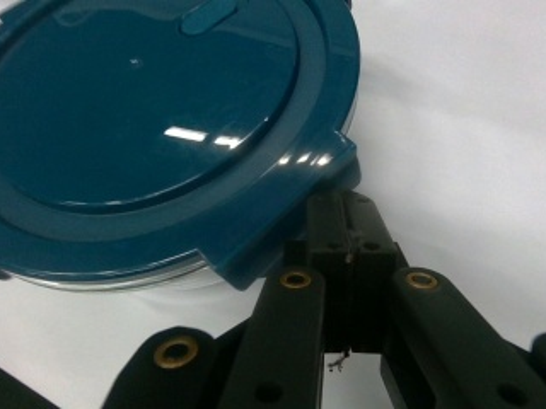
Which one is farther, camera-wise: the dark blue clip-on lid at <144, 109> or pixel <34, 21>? Between the dark blue clip-on lid at <144, 109> and pixel <34, 21>, the one lying at greater depth is pixel <34, 21>.
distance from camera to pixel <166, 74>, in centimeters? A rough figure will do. Pixel <166, 74> is at a depth of 11 centimeters.
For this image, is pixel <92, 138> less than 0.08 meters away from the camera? No
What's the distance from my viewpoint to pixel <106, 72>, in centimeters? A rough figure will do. From the lens, pixel <106, 72> is about 11 centimeters away.
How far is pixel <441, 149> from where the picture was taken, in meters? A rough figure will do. Seen from the camera, pixel <441, 149> lies at a depth of 0.17 meters.
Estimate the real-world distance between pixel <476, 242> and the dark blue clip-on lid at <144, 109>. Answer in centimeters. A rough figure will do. Between pixel <476, 242> and the dark blue clip-on lid at <144, 109>, the distance is 13 centimeters.
